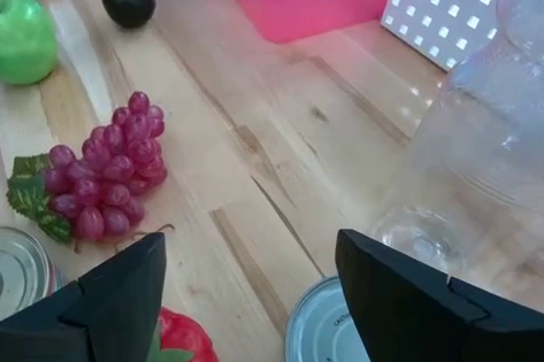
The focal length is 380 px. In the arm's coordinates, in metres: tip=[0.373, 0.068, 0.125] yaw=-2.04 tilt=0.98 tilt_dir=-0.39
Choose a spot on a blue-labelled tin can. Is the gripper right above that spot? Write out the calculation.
Blue-labelled tin can: pixel (329, 352)
Going straight down, the gripper lands at: (269, 353)
Offset right in the picture ≈ 0.031 m
Offset up in the picture ≈ -0.006 m
Picture right, in the arm's axes = (cos(yaw), sin(yaw)) = (cos(-2.04), sin(-2.04)) = (-0.452, -0.892)
Picture up, in the arm's axes = (-sin(yaw), cos(yaw)) = (0.892, -0.452)
Move = offset right · picture right + offset up · picture up = 0.031 · (-0.452, -0.892) + (-0.006) · (0.892, -0.452) = (-0.019, -0.025) m
Target = tip + move = (0.373, 0.068) + (-0.019, -0.025) = (0.354, 0.043) m
Length of the move = √((-0.019)² + (-0.025)²) = 0.031 m
Lined up (within 0.02 m)? 0.031 ≥ 0.02, so no
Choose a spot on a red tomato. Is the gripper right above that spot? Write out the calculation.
Red tomato: pixel (188, 357)
Going straight down, the gripper lands at: (269, 353)
Offset right in the picture ≈ -0.035 m
Offset up in the picture ≈ -0.013 m
Picture right, in the arm's axes = (cos(yaw), sin(yaw)) = (cos(-2.04), sin(-2.04)) = (-0.452, -0.892)
Picture up, in the arm's axes = (-sin(yaw), cos(yaw)) = (0.892, -0.452)
Move = offset right · picture right + offset up · picture up = -0.035 · (-0.452, -0.892) + (-0.013) · (0.892, -0.452) = (0.004, 0.037) m
Target = tip + move = (0.373, 0.068) + (0.004, 0.037) = (0.377, 0.105) m
Length of the move = √(0.004² + 0.037²) = 0.037 m
Lined up (within 0.02 m)? 0.037 ≥ 0.02, so no
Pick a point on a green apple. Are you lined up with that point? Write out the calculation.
Green apple: pixel (7, 36)
Going straight down, the gripper lands at: (269, 353)
Offset right in the picture ≈ -0.207 m
Offset up in the picture ≈ 0.246 m
Picture right, in the arm's axes = (cos(yaw), sin(yaw)) = (cos(-2.04), sin(-2.04)) = (-0.452, -0.892)
Picture up, in the arm's axes = (-sin(yaw), cos(yaw)) = (0.892, -0.452)
Move = offset right · picture right + offset up · picture up = -0.207 · (-0.452, -0.892) + 0.246 · (0.892, -0.452) = (0.313, 0.073) m
Target = tip + move = (0.373, 0.068) + (0.313, 0.073) = (0.686, 0.141) m
Length of the move = √(0.313² + 0.073²) = 0.321 m
Lined up (within 0.02 m)? 0.321 ≥ 0.02, so no
